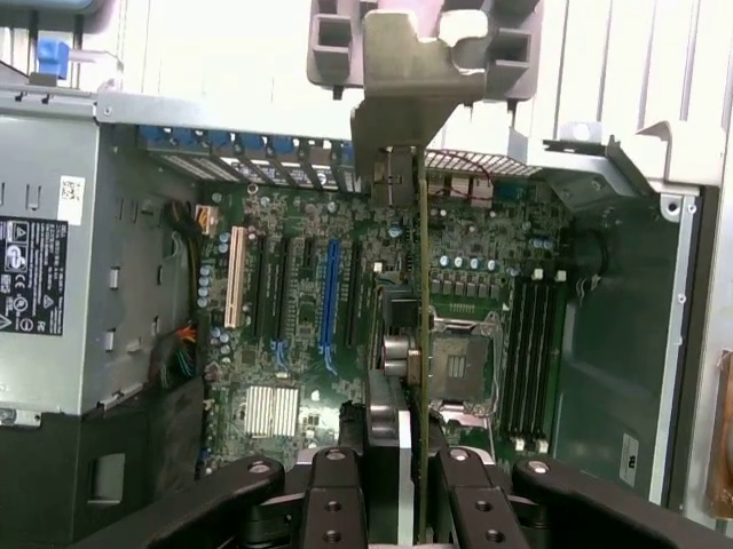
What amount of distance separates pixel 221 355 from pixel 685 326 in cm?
33.8

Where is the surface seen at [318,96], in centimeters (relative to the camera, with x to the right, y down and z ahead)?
(-4.2, -16.5, 40.5)

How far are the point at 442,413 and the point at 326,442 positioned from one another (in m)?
0.104

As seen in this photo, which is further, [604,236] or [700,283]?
[604,236]

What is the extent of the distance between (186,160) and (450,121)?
18.0 cm

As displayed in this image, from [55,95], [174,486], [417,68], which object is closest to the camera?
[417,68]

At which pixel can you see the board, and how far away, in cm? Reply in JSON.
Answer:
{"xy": [288, 344], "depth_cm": 39.3}

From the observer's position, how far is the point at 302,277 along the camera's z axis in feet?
1.287

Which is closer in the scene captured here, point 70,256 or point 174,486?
point 70,256

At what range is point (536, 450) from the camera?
15.01 inches

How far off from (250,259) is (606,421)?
30.3 centimetres

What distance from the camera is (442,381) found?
1.293 feet

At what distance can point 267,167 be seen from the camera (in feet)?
1.037

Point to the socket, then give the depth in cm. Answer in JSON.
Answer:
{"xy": [458, 366], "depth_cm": 39.4}

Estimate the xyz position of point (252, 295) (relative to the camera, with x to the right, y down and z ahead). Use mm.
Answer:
(-98, 14, 392)

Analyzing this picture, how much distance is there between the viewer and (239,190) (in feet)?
1.280

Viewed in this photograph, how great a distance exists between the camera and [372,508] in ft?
0.368

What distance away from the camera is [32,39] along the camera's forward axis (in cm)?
39.9

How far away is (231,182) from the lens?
387 millimetres
